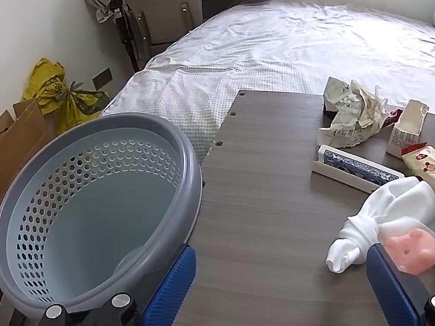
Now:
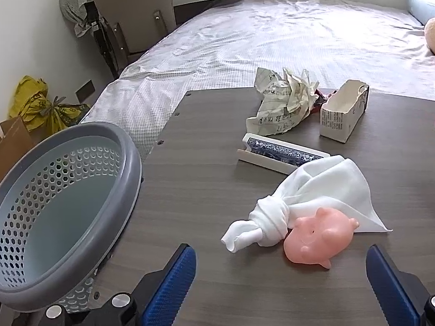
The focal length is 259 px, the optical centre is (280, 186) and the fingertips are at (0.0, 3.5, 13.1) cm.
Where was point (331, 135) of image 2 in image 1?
[396, 153]
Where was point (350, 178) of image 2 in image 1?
[426, 200]
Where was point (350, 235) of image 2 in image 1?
out of view
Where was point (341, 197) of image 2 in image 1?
[419, 218]
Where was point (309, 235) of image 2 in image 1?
[405, 254]
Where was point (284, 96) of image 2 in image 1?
[357, 110]
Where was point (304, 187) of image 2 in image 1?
[389, 207]
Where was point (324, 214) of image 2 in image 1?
[419, 236]
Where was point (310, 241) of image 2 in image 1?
[407, 261]
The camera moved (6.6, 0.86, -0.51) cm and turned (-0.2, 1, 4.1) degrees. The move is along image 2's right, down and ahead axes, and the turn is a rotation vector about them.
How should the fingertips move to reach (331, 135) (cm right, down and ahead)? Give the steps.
Same point in image 1: (396, 153)
Lens distortion: too large to triangulate
Depth by eye ≈ 26.2 cm
Right of the camera ≈ 5.3 cm
Down from the camera ≈ -5.4 cm
From the fingertips = (right, down, depth) − fingertips = (5.3, -5.4, 26.2) − (0.0, 3.5, 13.1) = (5.3, -8.9, 13.1) cm
Between the fingers? no
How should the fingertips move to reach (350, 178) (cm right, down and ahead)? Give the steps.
Same point in image 1: (426, 200)
Lens distortion: too large to triangulate
Depth by eye ≈ 20.0 cm
Right of the camera = (x − centre x) × depth ÷ focal length = (350 − 280) × 20.0 ÷ 259 = 5.4 cm
Down from the camera = (y − centre y) × depth ÷ focal length = (178 − 186) × 20.0 ÷ 259 = -0.6 cm
From the fingertips = (right, down, depth) − fingertips = (5.4, -0.6, 20.0) − (0.0, 3.5, 13.1) = (5.4, -4.1, 6.9) cm
Between the fingers? no
